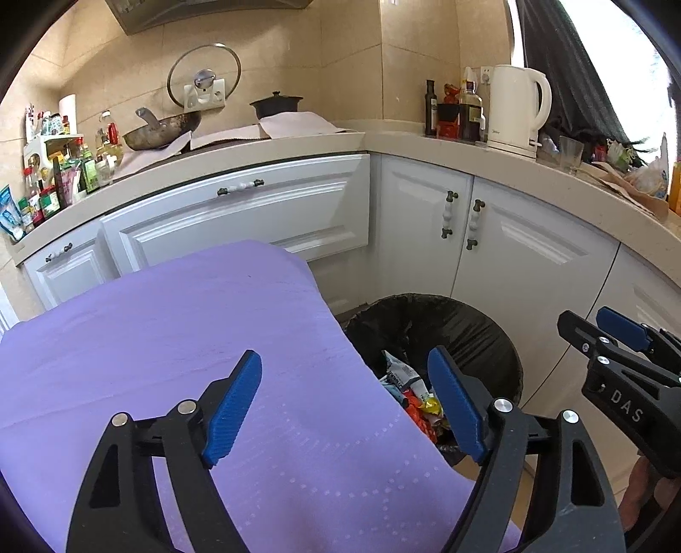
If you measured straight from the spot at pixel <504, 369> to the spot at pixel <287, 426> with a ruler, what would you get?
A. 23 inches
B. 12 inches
B
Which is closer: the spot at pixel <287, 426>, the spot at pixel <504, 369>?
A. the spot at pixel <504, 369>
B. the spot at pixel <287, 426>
B
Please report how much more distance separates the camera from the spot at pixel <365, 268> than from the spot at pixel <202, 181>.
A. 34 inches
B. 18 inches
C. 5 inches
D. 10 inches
B
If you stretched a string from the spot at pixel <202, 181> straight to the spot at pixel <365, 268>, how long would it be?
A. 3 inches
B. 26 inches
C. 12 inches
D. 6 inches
B
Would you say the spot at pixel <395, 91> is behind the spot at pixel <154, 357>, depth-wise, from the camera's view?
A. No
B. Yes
B
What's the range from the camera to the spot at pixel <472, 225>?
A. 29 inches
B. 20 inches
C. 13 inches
B
